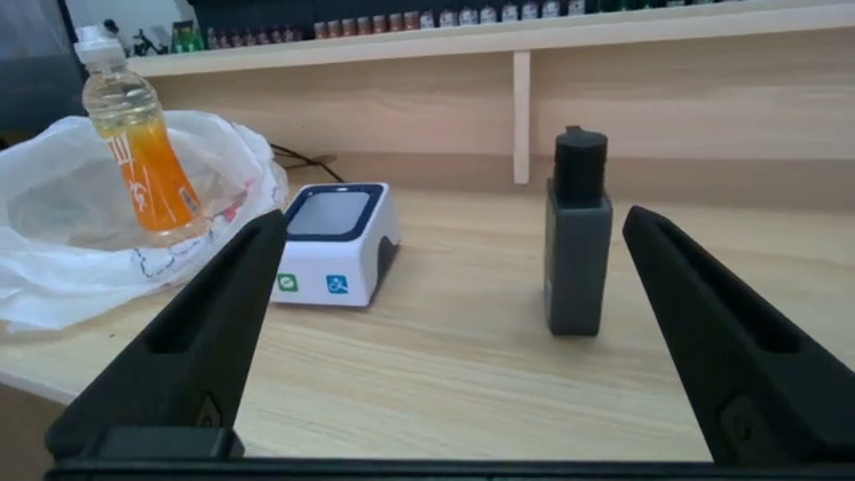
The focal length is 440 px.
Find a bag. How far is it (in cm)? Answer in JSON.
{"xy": [78, 262], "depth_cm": 41.6}
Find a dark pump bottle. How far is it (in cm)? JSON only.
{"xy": [577, 199], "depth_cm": 27.3}
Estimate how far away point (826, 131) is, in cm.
47.3
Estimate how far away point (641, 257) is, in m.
0.116
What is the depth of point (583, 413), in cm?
26.1
